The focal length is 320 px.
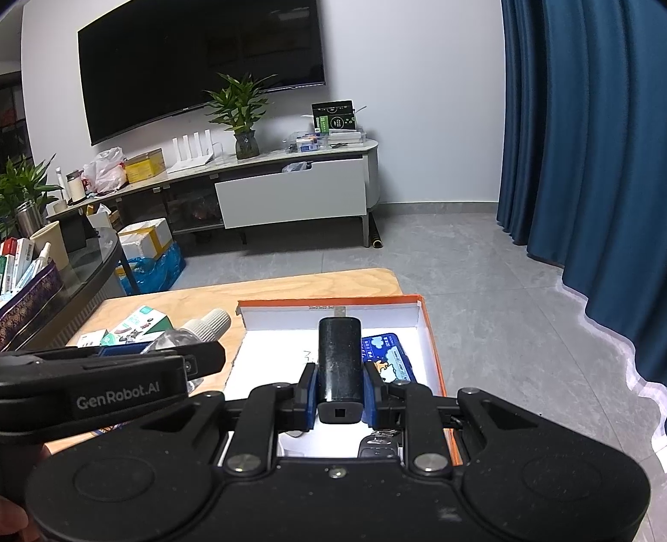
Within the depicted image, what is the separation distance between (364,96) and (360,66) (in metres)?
0.158

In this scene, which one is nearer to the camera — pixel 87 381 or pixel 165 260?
pixel 87 381

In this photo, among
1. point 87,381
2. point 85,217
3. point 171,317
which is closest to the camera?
point 87,381

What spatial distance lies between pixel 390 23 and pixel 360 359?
1616mm

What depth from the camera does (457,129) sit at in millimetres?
1436

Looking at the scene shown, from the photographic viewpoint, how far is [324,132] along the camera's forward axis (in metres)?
1.406

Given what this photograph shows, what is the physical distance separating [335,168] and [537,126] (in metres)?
0.900

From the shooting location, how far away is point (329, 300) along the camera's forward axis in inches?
15.04

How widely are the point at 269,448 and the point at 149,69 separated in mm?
1855

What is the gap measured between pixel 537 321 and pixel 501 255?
45.8 centimetres

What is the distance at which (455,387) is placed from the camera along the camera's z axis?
2.416 feet

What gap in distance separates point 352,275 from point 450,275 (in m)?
0.791

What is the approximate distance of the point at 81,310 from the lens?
1.499ft

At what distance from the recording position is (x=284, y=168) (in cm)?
122.2

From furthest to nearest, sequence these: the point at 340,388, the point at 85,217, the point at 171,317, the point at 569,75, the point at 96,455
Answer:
1. the point at 569,75
2. the point at 85,217
3. the point at 171,317
4. the point at 340,388
5. the point at 96,455

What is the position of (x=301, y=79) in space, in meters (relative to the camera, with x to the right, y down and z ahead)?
(-0.149, -0.897, 1.297)

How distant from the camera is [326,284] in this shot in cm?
49.6

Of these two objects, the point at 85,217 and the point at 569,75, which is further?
the point at 569,75

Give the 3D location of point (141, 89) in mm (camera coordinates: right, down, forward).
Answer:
(-1007, -982, 1268)

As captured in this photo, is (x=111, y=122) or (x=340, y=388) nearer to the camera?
(x=340, y=388)

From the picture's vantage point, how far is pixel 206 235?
163.0 cm

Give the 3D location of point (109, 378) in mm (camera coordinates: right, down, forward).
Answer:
(-71, 33, 79)

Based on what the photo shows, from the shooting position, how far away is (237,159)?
1351 millimetres
